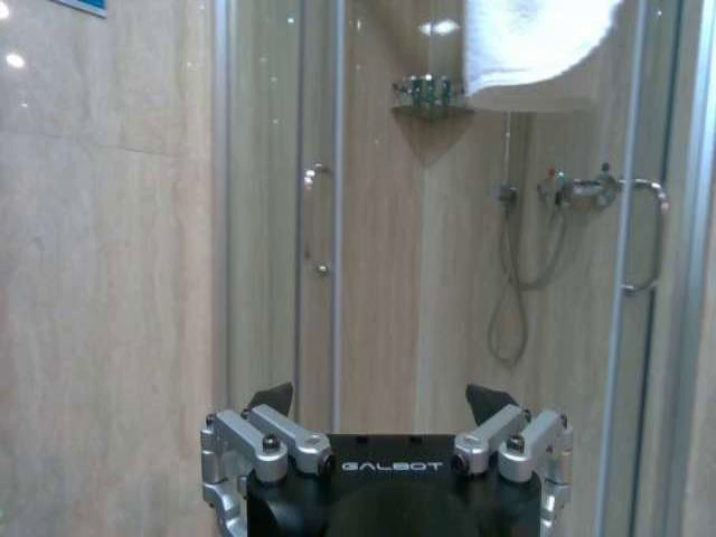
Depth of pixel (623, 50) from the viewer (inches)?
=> roughly 38 inches
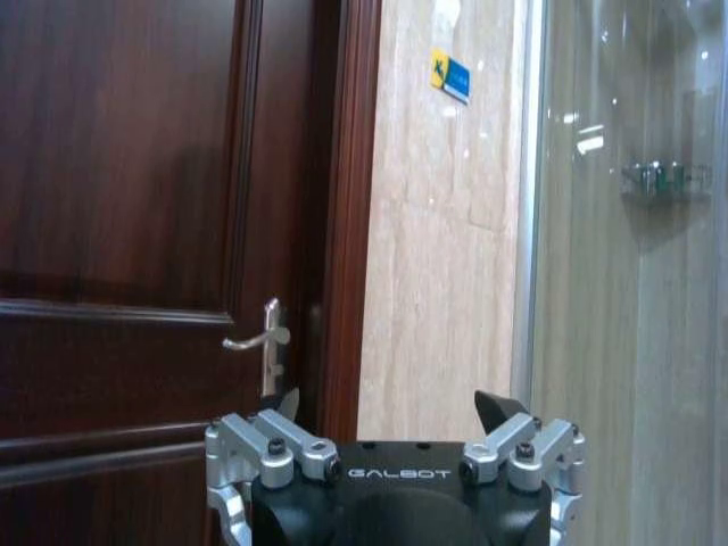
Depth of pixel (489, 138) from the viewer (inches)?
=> roughly 36 inches
